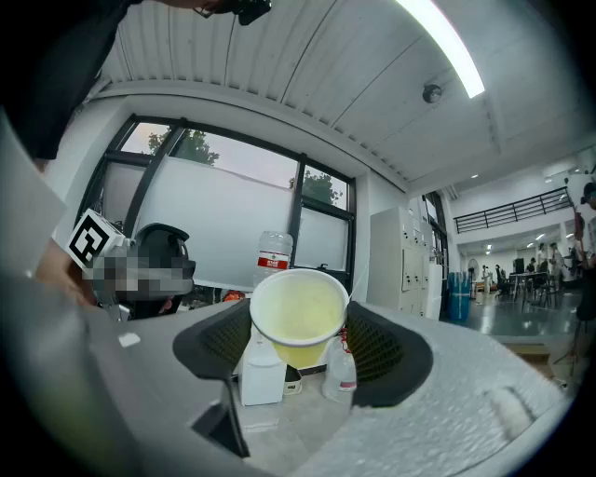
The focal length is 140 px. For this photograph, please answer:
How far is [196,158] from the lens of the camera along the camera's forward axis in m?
1.260

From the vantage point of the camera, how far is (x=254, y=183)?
1495 mm

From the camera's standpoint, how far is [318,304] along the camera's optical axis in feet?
0.325

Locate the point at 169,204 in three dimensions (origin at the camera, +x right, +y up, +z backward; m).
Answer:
(-1.291, 0.317, -1.110)

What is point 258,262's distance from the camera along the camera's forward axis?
0.890 m

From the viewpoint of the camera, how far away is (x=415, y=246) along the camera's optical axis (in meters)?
1.322

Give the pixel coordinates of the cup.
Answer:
(298, 314)

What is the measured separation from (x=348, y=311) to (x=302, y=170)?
1.820m

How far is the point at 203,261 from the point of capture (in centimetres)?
118.9

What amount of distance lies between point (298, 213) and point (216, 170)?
1.041m

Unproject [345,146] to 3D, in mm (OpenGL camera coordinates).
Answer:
(623, 1167, -1611)

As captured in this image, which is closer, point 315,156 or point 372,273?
point 372,273

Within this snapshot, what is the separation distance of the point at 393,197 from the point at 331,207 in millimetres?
1229

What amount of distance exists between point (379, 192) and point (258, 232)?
179.4cm

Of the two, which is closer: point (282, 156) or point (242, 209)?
point (242, 209)

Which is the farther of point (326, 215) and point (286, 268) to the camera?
point (326, 215)

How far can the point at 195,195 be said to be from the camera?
1.226 metres

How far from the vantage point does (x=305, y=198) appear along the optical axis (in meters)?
1.634
